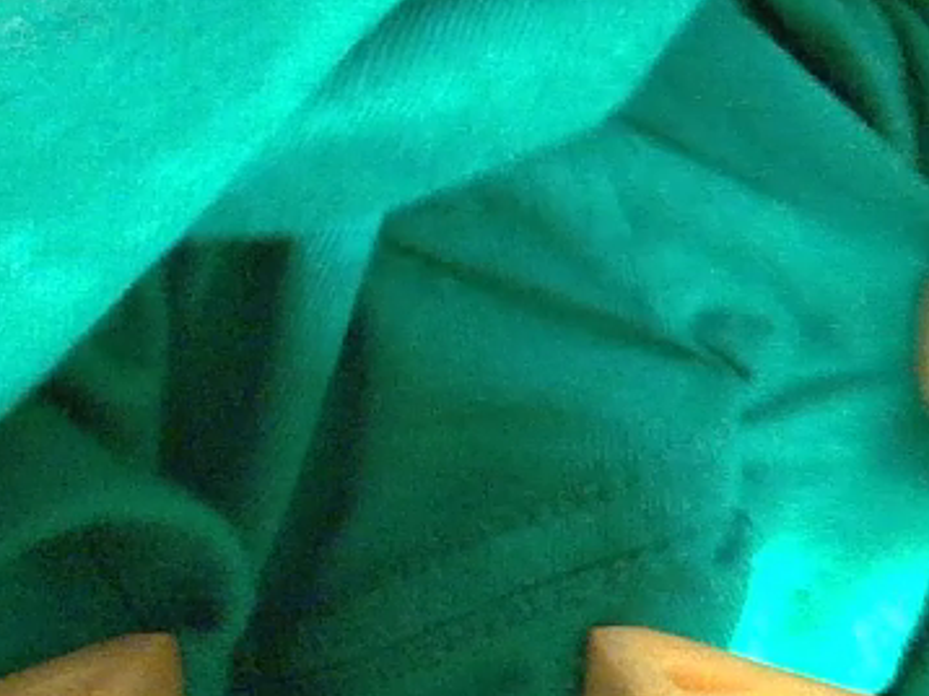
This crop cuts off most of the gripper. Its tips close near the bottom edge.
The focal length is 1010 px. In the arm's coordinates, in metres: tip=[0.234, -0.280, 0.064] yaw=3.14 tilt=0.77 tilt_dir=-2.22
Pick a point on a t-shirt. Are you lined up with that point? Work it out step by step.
T-shirt: at (307, 149)
Where the gripper would land if lowered straight down: (386, 675)
Offset right in the picture ≈ -0.016 m
Offset up in the picture ≈ 0.044 m
Picture right, in the arm's axes = (cos(yaw), sin(yaw)) = (cos(3.14), sin(3.14)) = (-1.000, 0.002)
Picture up, in the arm's axes = (-sin(yaw), cos(yaw)) = (-0.002, -1.000)
Move = offset right * picture right + offset up * picture up = -0.016 * (-1.000, 0.002) + 0.044 * (-0.002, -1.000) = (0.016, -0.044) m
Target = tip + move = (0.234, -0.280) + (0.016, -0.044) = (0.250, -0.324) m
Length of the move = sqrt(0.016^2 + (-0.044)^2) = 0.047 m
Lined up (within 0.02 m)? 0.047 >= 0.02, so no
